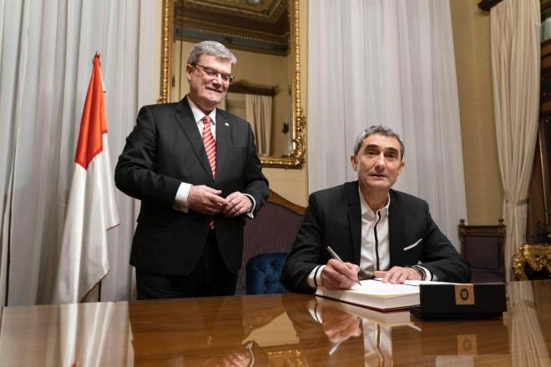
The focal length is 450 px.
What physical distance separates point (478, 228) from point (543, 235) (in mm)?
687

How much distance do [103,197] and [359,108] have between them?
2558 millimetres

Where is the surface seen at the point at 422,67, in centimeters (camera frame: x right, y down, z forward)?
(154, -121, 466)

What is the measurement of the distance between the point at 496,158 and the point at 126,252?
12.8 ft

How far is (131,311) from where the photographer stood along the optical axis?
1143 mm

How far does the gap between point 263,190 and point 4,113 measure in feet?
6.83

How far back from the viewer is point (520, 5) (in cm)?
438

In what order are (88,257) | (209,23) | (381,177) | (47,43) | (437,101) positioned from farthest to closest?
(437,101), (209,23), (47,43), (88,257), (381,177)

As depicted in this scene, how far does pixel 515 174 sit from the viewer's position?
4379 mm

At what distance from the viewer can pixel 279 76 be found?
4.13 metres

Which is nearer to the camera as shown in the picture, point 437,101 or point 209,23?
point 209,23

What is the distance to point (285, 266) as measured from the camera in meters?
1.72

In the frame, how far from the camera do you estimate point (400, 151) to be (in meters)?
2.10

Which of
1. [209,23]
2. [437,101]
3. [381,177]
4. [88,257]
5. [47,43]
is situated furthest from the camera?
[437,101]

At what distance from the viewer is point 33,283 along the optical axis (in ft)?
9.62

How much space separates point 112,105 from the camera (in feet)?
11.2

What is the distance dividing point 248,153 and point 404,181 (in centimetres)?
264

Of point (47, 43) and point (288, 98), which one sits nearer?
point (47, 43)

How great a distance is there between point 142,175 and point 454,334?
137 centimetres

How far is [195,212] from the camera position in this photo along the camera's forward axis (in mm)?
1896

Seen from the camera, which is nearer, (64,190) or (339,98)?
(64,190)

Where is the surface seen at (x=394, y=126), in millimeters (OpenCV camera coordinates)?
(1178, -566, 4410)

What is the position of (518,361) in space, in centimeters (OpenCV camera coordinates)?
(38, 28, 70)
